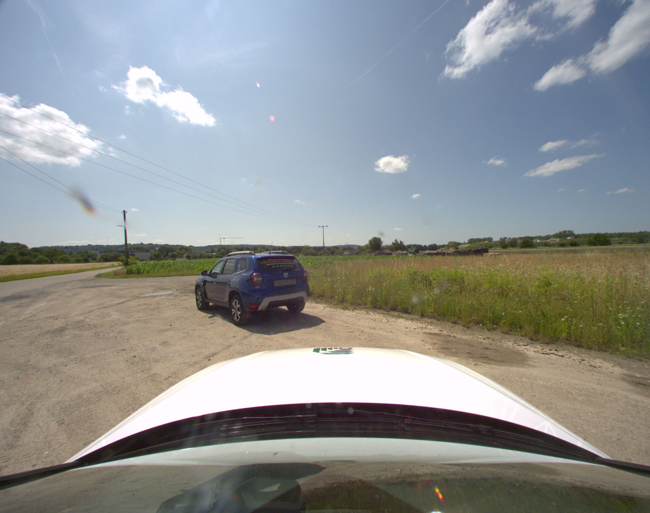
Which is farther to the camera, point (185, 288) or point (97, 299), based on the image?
point (185, 288)

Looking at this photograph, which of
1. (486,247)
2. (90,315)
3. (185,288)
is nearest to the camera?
(90,315)

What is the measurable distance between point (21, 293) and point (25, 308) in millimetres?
5991

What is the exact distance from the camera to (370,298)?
719cm

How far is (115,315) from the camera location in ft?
22.6

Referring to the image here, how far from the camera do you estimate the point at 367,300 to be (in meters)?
7.25

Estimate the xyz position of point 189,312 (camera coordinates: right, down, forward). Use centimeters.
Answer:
(-406, 164, 705)

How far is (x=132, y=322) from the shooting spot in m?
6.11

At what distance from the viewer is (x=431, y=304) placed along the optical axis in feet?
20.2

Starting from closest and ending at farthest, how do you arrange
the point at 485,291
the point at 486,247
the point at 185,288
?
1. the point at 485,291
2. the point at 185,288
3. the point at 486,247

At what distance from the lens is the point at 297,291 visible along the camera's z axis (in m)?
5.81

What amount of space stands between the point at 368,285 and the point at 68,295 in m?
13.1

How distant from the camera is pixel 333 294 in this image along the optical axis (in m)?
8.56

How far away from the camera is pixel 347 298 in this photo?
25.4ft

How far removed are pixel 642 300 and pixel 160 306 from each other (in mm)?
11742

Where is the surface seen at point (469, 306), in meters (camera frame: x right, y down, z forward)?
(3.12, 1.13, 5.44)

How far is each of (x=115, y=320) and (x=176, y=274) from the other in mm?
14921

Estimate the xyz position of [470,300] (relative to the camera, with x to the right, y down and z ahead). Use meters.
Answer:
(3.21, 1.03, 5.56)

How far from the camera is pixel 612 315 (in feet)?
13.1

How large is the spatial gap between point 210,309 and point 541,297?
833 cm

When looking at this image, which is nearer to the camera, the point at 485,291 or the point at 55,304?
the point at 485,291

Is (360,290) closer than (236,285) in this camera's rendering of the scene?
No

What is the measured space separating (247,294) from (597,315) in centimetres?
655
